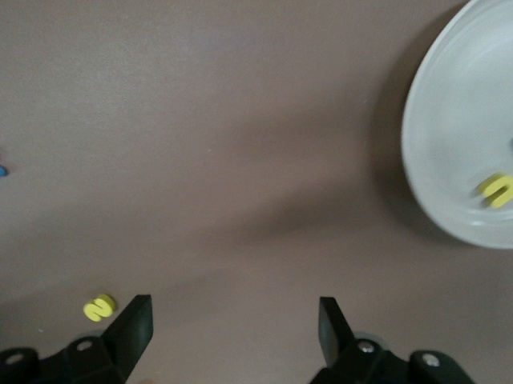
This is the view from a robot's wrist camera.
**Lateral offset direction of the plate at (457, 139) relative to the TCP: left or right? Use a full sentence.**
The lateral correction needed for the plate at (457, 139) is to the right.

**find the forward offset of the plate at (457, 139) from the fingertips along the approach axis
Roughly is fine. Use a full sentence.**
The fingertips would draw level with the plate at (457, 139) after a forward move of 0.08 metres.

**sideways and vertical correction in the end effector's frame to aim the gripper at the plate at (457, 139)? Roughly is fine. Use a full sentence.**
The sideways and vertical offset from the gripper's axis to the plate at (457, 139) is 0.16 metres to the right and 0.09 metres up.

